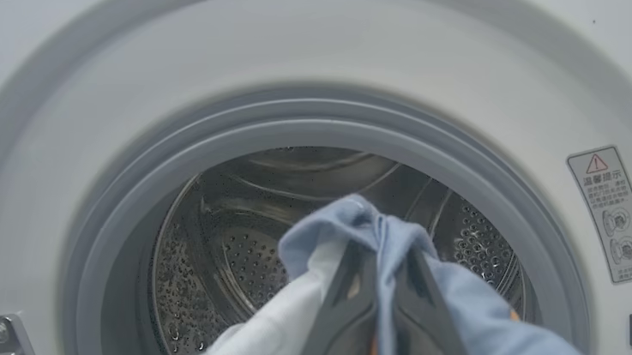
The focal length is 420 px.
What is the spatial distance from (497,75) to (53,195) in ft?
0.829

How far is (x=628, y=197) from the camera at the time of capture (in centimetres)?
19.8

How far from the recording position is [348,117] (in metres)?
0.222

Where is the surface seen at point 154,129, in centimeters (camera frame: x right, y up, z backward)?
(-8.4, 2.5, -24.5)

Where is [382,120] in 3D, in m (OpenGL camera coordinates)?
(0.034, 0.029, -0.218)

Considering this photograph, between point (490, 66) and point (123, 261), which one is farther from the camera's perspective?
point (123, 261)

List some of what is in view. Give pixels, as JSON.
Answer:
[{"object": "drum", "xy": [228, 259]}]

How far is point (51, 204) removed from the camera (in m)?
0.266

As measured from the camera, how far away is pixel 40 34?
0.789 feet

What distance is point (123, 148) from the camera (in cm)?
25.1

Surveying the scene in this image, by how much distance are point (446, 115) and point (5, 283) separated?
279 millimetres

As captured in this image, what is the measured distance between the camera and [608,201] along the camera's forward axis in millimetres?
201

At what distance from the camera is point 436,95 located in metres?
0.210

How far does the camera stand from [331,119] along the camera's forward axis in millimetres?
224

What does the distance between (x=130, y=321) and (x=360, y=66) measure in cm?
24.1

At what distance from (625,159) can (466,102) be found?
9.0cm
